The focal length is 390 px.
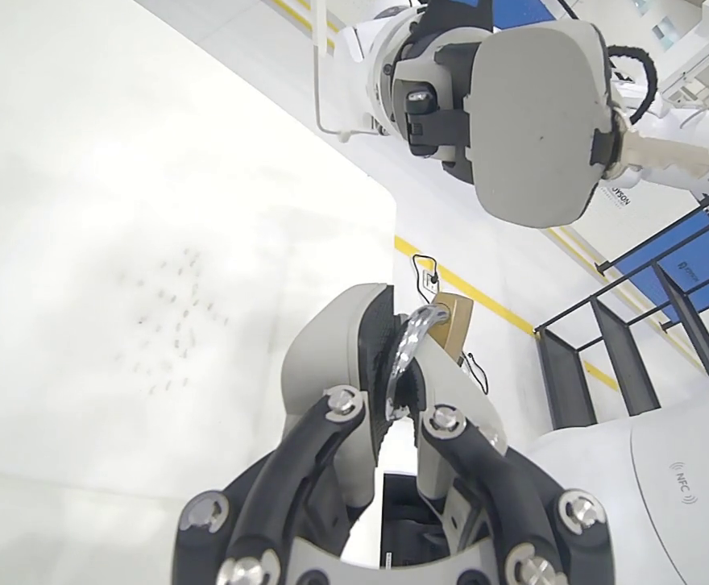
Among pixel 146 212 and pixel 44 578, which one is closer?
pixel 44 578

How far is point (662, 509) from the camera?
30.9cm

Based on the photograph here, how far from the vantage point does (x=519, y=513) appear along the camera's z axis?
0.197 feet

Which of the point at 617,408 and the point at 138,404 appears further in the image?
the point at 617,408

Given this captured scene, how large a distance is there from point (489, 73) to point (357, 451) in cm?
12.0

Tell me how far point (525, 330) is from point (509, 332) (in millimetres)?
195

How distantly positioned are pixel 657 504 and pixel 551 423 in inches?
68.67

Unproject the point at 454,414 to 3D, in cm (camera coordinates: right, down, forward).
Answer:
(2.2, 2.7, 8.3)

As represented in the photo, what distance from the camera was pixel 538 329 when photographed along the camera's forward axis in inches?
86.45

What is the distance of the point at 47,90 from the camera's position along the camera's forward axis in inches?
15.25

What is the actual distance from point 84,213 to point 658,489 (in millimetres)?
576

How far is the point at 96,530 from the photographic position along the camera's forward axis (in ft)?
0.77

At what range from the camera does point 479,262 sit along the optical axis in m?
2.30

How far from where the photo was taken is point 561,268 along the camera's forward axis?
310.2cm

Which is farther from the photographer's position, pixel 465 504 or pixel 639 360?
pixel 639 360

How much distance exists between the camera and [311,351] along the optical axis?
9.4cm

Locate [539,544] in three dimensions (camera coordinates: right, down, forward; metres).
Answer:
(0.030, 0.041, 0.056)
